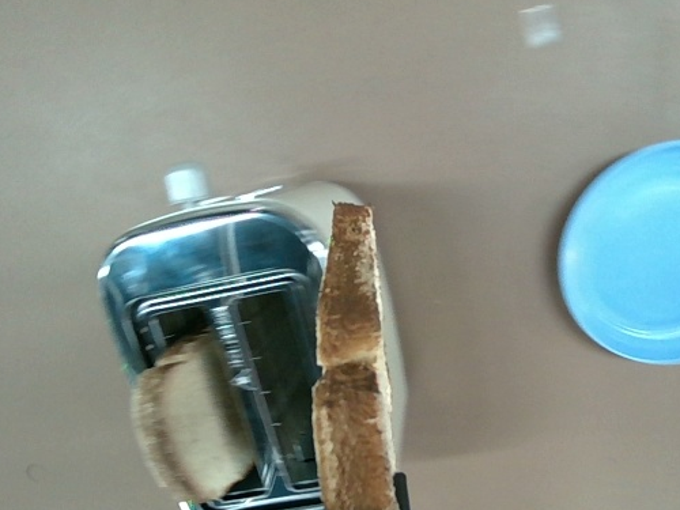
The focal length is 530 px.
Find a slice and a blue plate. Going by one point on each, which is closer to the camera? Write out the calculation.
Slice: at (191, 427), depth ~ 31.5 cm
Blue plate: at (677, 256), depth ~ 47.1 cm
Compare the depths: 31.5 < 47.1
Answer: slice
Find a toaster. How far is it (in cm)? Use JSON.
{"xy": [230, 267], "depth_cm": 31.0}
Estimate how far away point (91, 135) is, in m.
0.467
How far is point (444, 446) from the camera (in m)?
0.547
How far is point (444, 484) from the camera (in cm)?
56.1
